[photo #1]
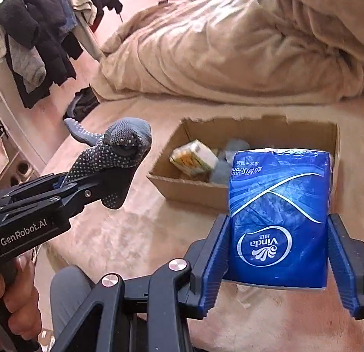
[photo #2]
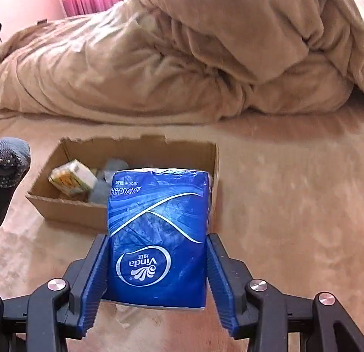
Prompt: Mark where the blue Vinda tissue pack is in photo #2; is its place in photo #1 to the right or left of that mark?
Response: right

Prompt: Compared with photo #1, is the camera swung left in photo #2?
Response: no

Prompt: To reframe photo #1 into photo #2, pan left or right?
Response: right

